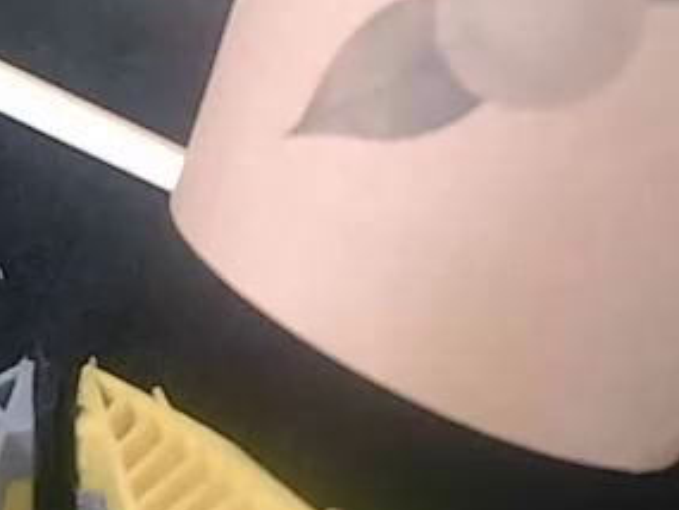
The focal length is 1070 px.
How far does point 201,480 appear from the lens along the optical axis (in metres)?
0.108

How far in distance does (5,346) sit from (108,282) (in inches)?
0.59

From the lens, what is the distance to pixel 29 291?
0.130 meters

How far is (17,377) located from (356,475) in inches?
1.69

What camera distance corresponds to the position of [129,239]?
0.131 m

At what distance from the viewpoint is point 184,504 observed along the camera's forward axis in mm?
106

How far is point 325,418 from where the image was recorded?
133 mm

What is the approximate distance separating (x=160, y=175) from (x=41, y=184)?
15 millimetres

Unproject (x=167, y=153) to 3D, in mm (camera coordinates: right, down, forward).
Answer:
(-21, -13, 131)

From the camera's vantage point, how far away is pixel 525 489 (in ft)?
0.443

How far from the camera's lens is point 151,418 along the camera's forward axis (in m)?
0.119

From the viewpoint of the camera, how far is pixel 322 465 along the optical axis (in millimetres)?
133

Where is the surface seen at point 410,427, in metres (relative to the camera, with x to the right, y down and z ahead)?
(0.009, 0.021, 0.134)

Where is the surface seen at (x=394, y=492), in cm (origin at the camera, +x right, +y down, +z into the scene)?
(0.7, 2.9, 13.4)

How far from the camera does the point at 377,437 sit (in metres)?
0.134
